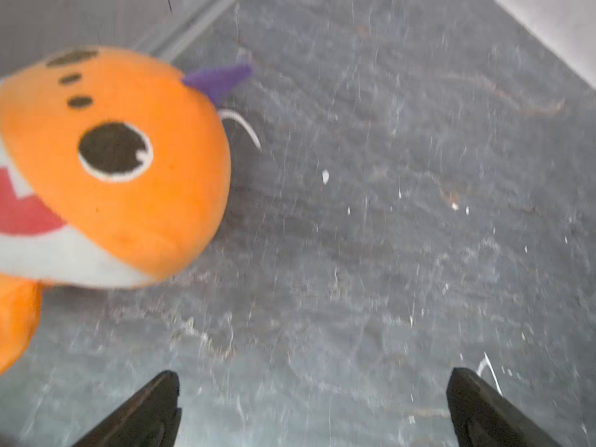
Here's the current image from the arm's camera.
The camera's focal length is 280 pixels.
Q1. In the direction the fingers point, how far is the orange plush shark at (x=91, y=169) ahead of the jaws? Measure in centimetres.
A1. about 4.0cm

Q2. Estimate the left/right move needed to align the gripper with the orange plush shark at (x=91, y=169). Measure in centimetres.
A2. left 8.3cm

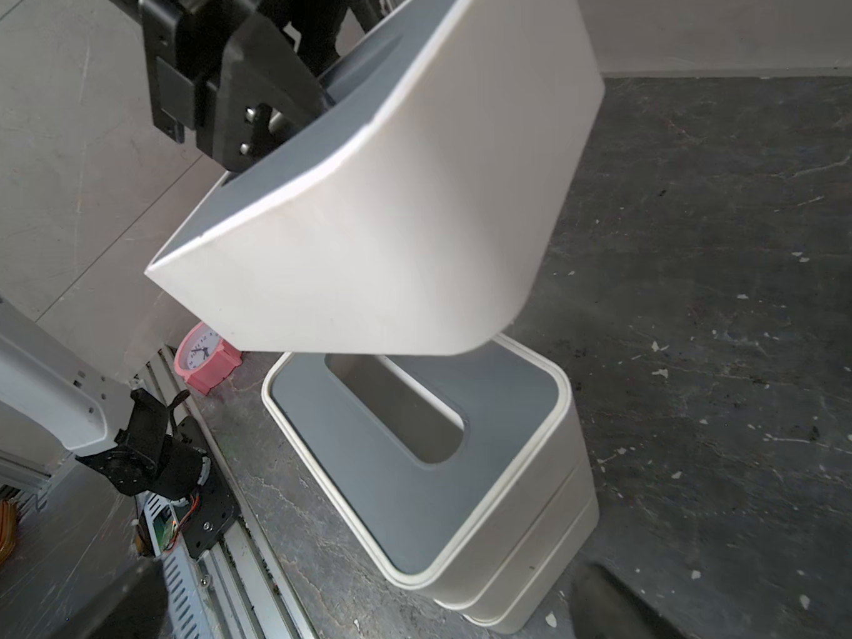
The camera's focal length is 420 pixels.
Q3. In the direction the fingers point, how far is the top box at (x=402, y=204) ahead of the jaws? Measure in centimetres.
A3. about 3.2cm

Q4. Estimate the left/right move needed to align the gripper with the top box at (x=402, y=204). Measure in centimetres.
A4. right 0.5cm

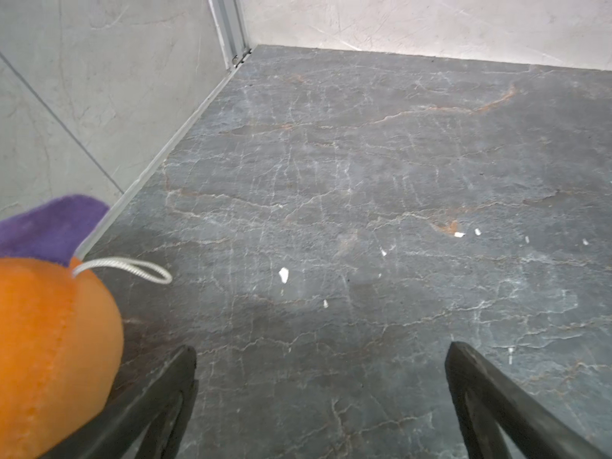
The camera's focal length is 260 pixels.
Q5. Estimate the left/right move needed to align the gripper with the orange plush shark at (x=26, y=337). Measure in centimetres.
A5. left 9.7cm

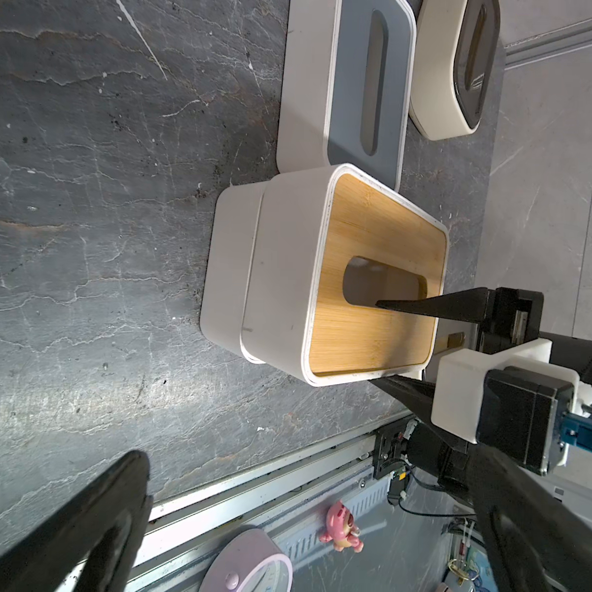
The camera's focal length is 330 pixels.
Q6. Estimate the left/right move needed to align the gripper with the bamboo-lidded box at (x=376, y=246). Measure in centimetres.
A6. right 4.4cm

